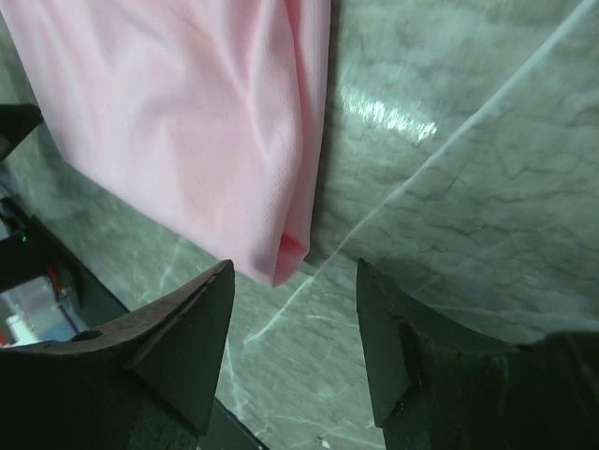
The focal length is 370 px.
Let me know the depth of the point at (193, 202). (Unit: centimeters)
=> The camera is 17.6 cm from the point at (193, 202).
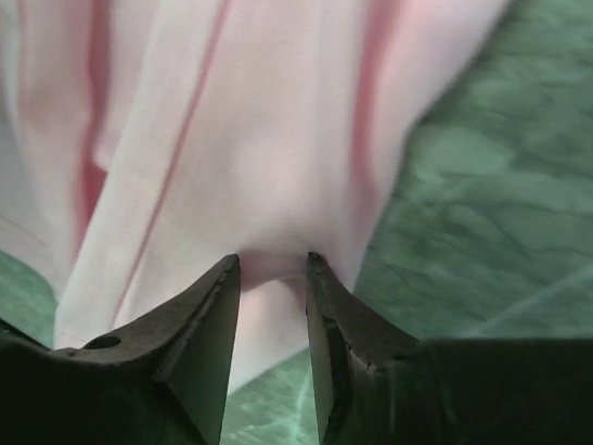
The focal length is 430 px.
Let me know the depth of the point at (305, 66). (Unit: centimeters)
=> The camera is 11.8 cm from the point at (305, 66).
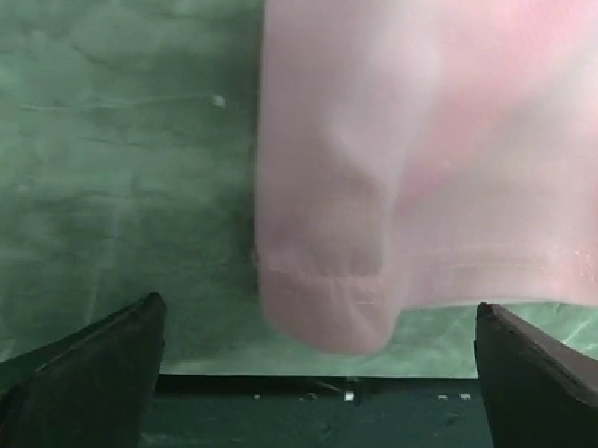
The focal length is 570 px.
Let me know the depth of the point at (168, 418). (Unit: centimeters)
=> The camera is 17.0 cm from the point at (168, 418).
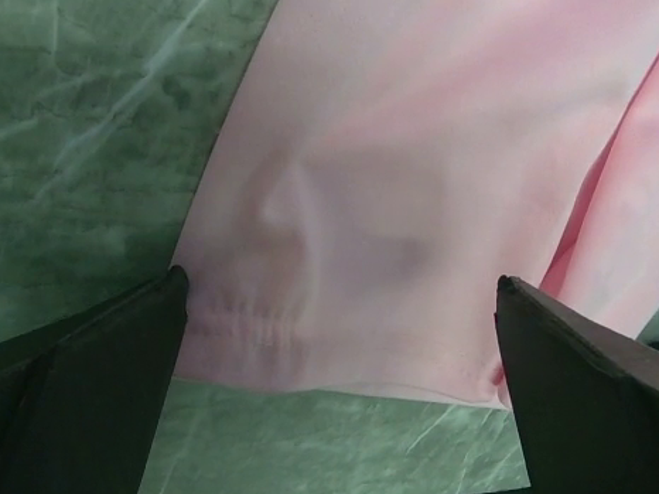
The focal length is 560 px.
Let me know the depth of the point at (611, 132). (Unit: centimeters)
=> The camera is 21.0 cm from the point at (611, 132).
